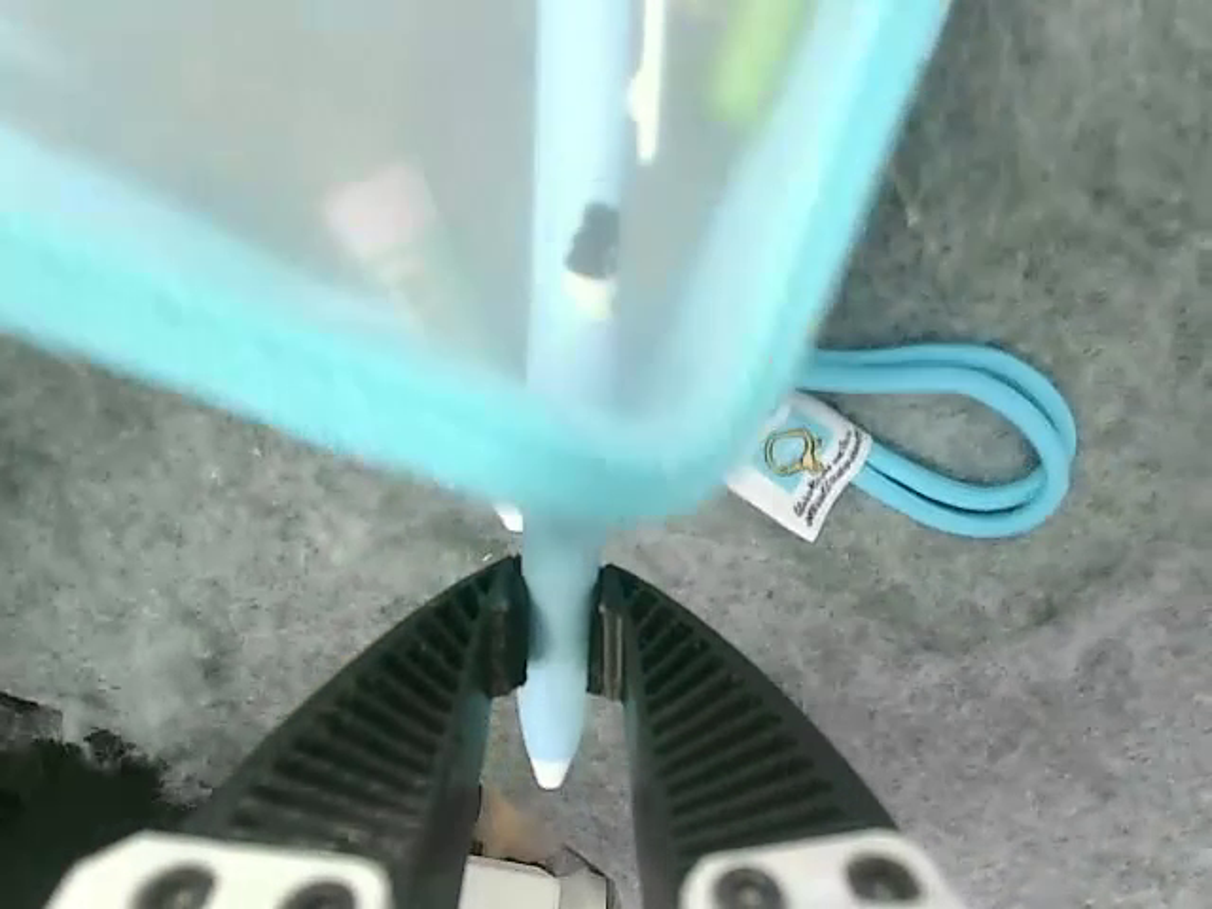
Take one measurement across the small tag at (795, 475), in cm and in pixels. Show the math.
Physical size ≈ 3.0 cm
Endpoints: (769, 514), (837, 414)
Apparent size = √((837 − 769)² + (514 − 414)²) = 121 px
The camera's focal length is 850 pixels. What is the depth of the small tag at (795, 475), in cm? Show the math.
Distance from the camera = focal length × physical size ÷ apparent size = 850 × 3.0 ÷ 121 = 21.1 cm
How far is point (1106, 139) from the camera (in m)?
0.171
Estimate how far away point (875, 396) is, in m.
0.199
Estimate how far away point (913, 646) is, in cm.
23.2
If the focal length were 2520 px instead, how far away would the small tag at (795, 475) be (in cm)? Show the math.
Distance from the camera = focal length × physical size ÷ apparent size = 2520 × 3.0 ÷ 121 = 62.5 cm
